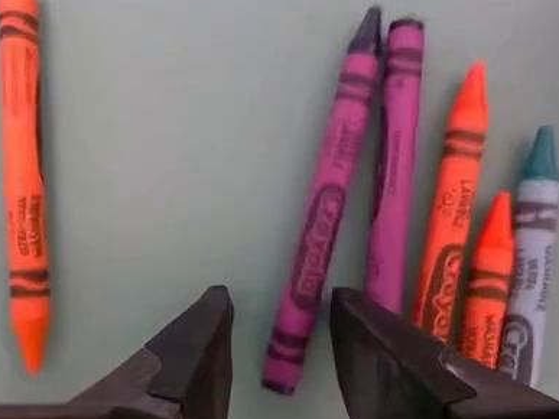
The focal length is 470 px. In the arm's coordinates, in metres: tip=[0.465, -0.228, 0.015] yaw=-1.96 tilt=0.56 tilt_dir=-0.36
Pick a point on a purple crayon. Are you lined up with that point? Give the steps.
Purple crayon: at (322, 213)
Going straight down, the gripper lands at: (282, 309)
Error right in the picture ≈ 0.009 m
Error up in the picture ≈ 0.022 m
Picture right, in the arm's axes = (cos(yaw), sin(yaw)) = (cos(-1.96), sin(-1.96)) = (-0.379, -0.925)
Picture up, in the arm's axes = (-sin(yaw), cos(yaw)) = (0.925, -0.379)
Move = error right × picture right + error up × picture up = 0.009 × (-0.379, -0.925) + 0.022 × (0.925, -0.379) = (0.017, -0.017) m
New position = tip + move = (0.465, -0.228) + (0.017, -0.017) = (0.482, -0.245) m
Length of the move = √(0.017² + (-0.017)²) = 0.024 m
Lined up (within 0.02 m)? 0.024 ≥ 0.02, so no
